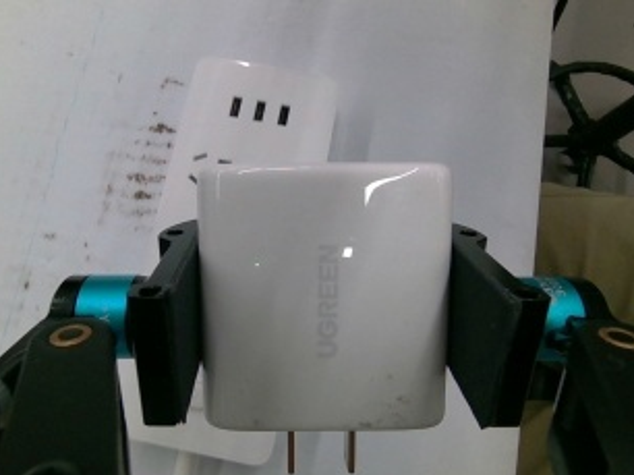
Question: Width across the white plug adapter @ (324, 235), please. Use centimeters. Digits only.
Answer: 4.7

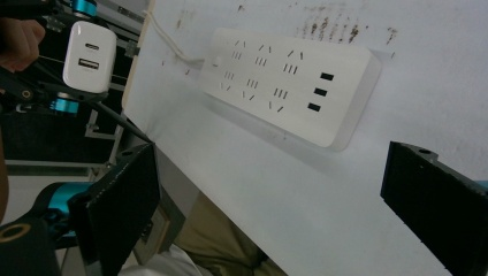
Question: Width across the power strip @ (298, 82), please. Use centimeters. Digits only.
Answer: 8.4

